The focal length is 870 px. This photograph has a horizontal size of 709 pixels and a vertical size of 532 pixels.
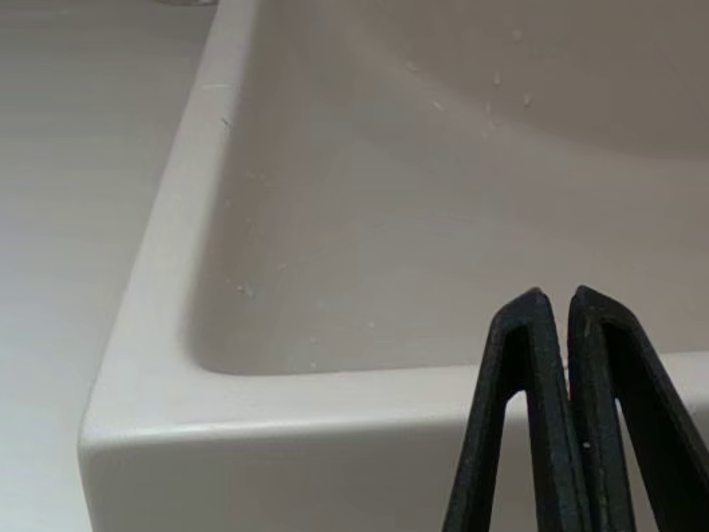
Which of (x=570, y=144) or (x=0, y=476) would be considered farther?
(x=570, y=144)

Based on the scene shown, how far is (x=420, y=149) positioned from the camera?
0.431 m

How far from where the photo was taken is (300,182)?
0.320 meters

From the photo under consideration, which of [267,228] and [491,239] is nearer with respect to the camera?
[267,228]

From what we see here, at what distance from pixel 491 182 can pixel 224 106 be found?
0.663ft

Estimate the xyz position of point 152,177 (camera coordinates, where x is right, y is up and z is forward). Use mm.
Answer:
(-77, 33, 359)

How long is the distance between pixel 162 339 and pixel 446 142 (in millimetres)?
291

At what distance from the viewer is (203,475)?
6.71 inches

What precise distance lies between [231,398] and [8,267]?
17.4 cm

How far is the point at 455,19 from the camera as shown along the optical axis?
45.7cm

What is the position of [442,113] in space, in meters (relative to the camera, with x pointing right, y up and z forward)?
(0.048, 0.080, 0.465)

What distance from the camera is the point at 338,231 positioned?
330 mm

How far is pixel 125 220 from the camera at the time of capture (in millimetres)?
335

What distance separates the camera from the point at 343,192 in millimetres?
354

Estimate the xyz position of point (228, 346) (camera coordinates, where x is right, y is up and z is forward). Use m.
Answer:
(-0.028, -0.019, 0.206)

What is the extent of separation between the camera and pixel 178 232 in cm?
21.3

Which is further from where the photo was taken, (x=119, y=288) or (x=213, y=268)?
(x=119, y=288)

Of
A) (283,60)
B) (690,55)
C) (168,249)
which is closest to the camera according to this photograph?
(168,249)

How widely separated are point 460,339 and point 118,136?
0.579 ft

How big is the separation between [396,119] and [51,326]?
21.2 cm

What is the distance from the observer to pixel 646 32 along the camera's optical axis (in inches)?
18.00

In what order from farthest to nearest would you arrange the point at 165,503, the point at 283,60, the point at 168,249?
the point at 283,60 → the point at 168,249 → the point at 165,503

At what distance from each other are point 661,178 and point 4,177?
0.321m
